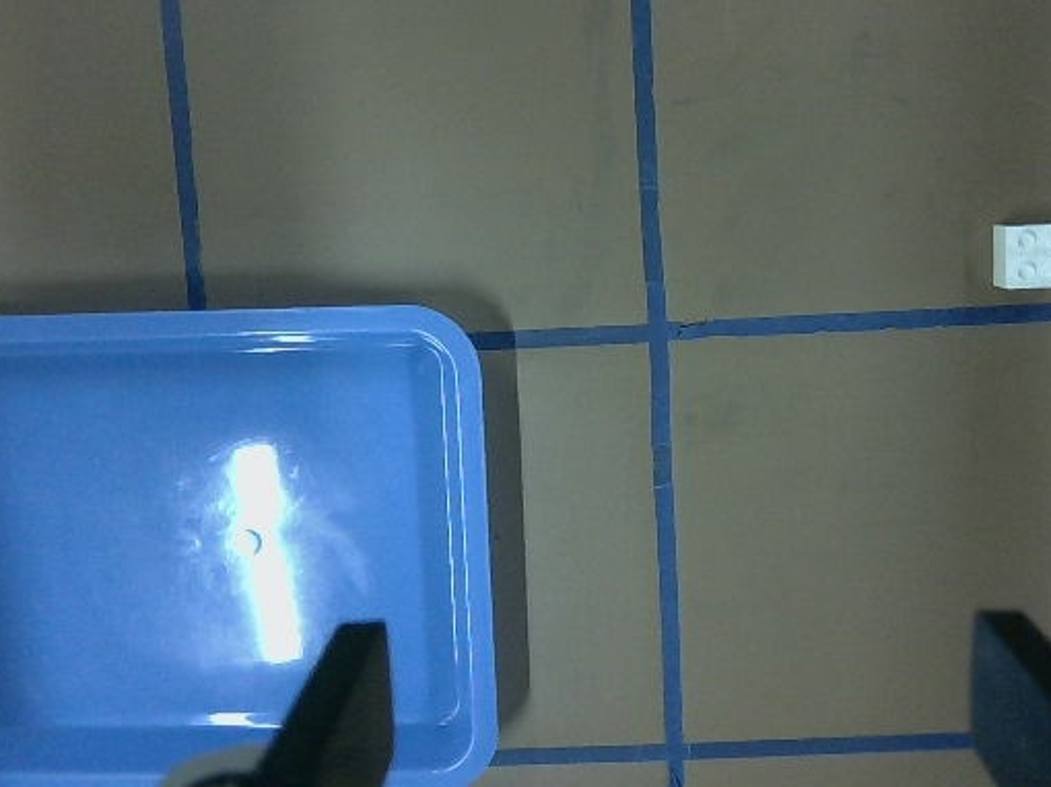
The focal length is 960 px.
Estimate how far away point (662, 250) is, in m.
0.505
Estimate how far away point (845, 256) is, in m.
0.503
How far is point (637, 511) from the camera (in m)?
0.522
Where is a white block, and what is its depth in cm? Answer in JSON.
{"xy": [1033, 252], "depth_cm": 48.2}
